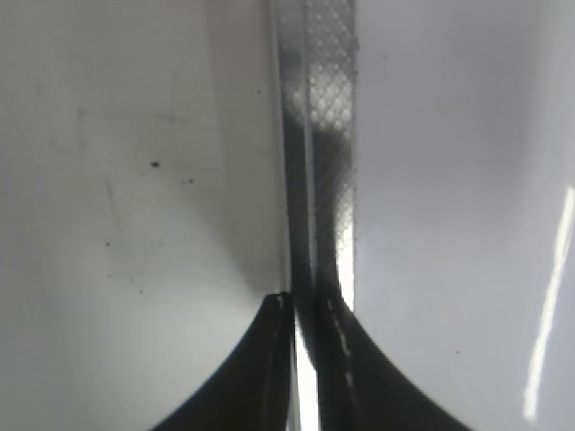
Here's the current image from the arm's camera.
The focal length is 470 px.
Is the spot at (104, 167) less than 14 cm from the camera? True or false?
True
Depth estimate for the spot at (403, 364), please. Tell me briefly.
Estimated at 13.8 cm.
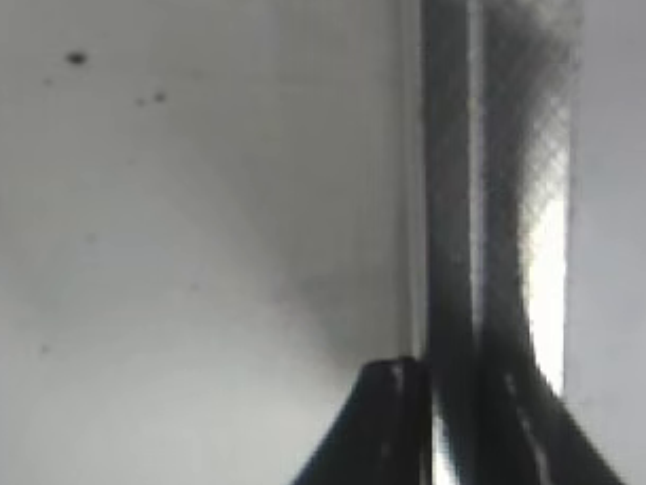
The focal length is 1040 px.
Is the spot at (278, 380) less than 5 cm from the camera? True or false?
False
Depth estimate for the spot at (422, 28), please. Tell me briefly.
Estimated at 10.9 cm.
